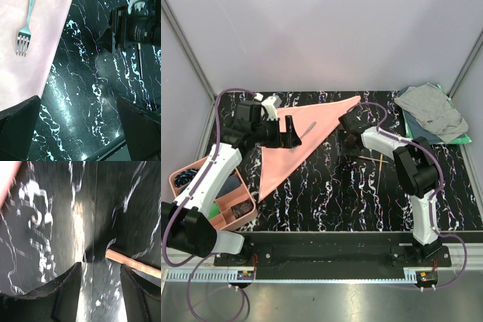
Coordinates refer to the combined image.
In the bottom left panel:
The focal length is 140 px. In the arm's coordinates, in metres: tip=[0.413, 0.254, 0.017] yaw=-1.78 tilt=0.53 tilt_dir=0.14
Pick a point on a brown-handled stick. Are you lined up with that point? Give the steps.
Brown-handled stick: pixel (143, 267)
Where the gripper would land: (101, 264)
Offset right in the image ≈ 0.045 m
Offset up in the image ≈ 0.001 m
Image right, in the arm's axes = (cos(yaw), sin(yaw)) = (cos(-1.78), sin(-1.78)) = (-0.208, -0.978)
Image up, in the arm's axes = (-sin(yaw), cos(yaw)) = (0.978, -0.208)
Move = offset right × image right + offset up × image up = 0.045 × (-0.208, -0.978) + 0.001 × (0.978, -0.208) = (-0.008, -0.044) m
New position = tip + move = (0.413, 0.254) + (-0.008, -0.044) = (0.405, 0.210) m
Length of the move = √((-0.008)² + (-0.044)²) = 0.045 m
Lined up (within 0.02 m)? 0.045 ≥ 0.02, so no
